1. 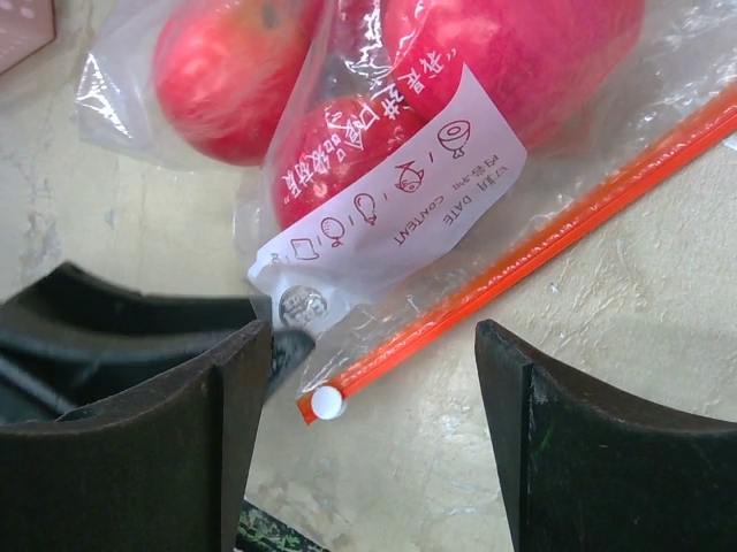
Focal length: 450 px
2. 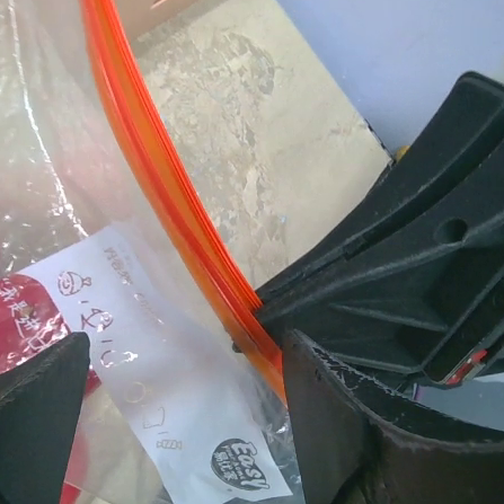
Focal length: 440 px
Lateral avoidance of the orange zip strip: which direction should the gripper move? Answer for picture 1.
left

